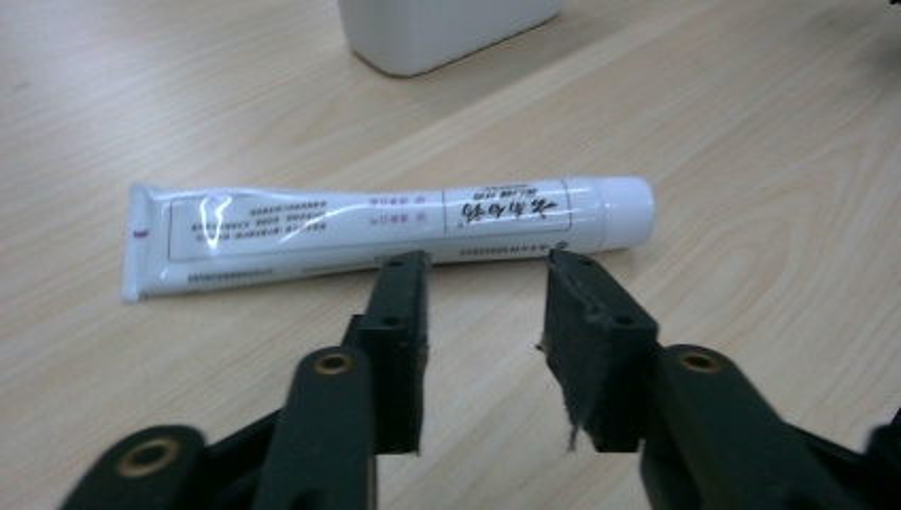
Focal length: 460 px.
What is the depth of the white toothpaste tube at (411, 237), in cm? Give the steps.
Actual size ≈ 20.0 cm
Endpoints: (127, 243), (650, 233)
Apparent size = √((650 - 127)² + (243 - 233)²) = 523 px
Depth = focal length · actual size / apparent size = 460 · 20.0 / 523 = 17.6 cm
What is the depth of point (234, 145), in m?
0.230
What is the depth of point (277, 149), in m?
0.228
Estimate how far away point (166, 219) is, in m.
0.174
